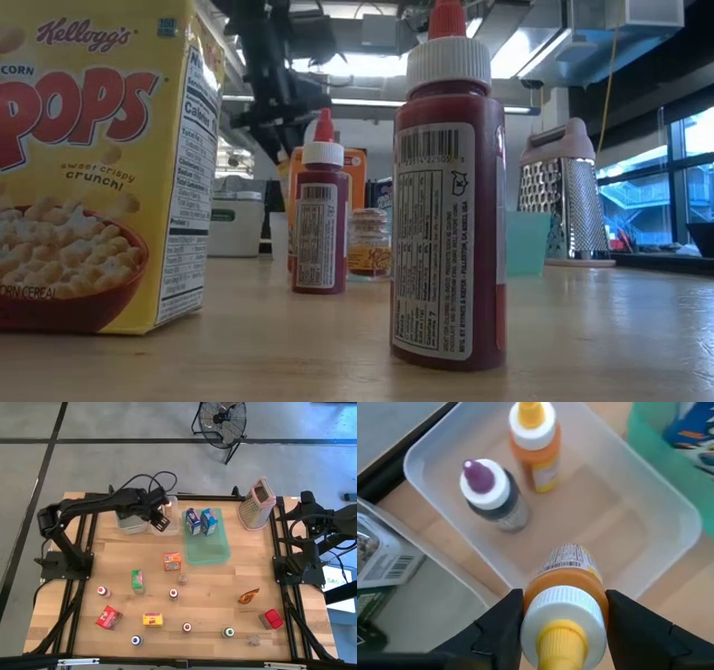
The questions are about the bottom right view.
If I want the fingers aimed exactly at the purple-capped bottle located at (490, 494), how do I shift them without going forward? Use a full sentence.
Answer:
Depth aside, aligning with the purple-capped bottle located at (490, 494) needs a move of 38 mm to the left and 35 mm up.
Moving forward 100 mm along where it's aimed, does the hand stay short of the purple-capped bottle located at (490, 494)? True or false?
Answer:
false
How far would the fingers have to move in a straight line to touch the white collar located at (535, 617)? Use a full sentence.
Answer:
The distance separating the white collar located at (535, 617) from the fingertips is 30 mm.
